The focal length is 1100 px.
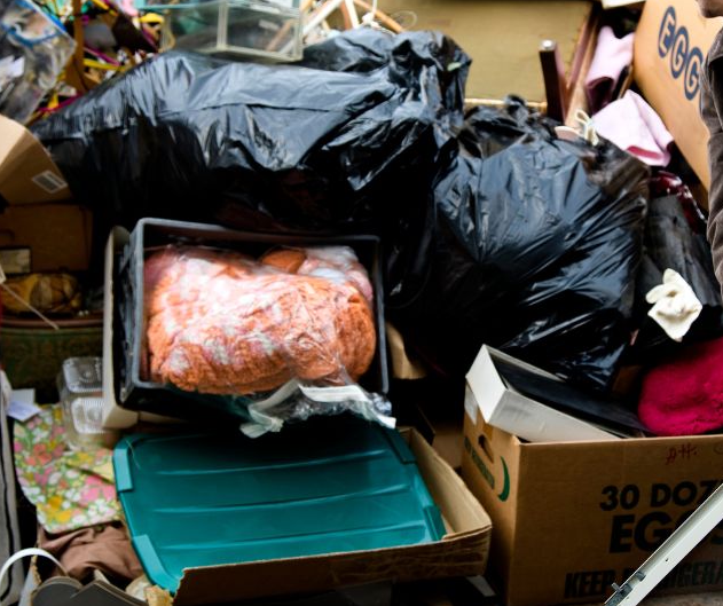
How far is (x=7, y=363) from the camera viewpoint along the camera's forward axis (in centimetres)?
269

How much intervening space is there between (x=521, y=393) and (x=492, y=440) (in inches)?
5.8

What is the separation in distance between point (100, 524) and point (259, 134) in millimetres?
890

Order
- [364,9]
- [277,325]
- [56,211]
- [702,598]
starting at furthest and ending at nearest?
1. [364,9]
2. [56,211]
3. [277,325]
4. [702,598]

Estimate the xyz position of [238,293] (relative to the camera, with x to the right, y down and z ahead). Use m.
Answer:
(-0.26, -0.02, 2.33)

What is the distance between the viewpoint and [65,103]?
2849mm

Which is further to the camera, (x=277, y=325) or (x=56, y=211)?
(x=56, y=211)

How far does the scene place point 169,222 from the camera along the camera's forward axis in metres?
2.51

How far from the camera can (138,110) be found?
2.51 m

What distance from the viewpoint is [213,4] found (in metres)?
2.89

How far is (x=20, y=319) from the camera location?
272 centimetres

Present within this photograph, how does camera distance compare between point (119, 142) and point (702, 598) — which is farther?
point (119, 142)

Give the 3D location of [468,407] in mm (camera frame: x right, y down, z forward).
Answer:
(245, 239, 2521)

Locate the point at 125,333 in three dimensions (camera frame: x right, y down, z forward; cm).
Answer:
(-52, 7, 247)

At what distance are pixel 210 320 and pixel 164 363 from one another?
130 millimetres

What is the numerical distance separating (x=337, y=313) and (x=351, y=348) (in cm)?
8

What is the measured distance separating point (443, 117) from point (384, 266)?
404mm

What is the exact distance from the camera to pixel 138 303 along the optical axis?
238 centimetres

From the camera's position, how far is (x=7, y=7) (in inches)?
121

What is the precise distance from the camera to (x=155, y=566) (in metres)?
2.16

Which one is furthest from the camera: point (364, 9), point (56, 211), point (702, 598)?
point (364, 9)

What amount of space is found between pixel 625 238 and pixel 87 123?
1255 millimetres

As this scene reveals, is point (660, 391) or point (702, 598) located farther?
point (660, 391)
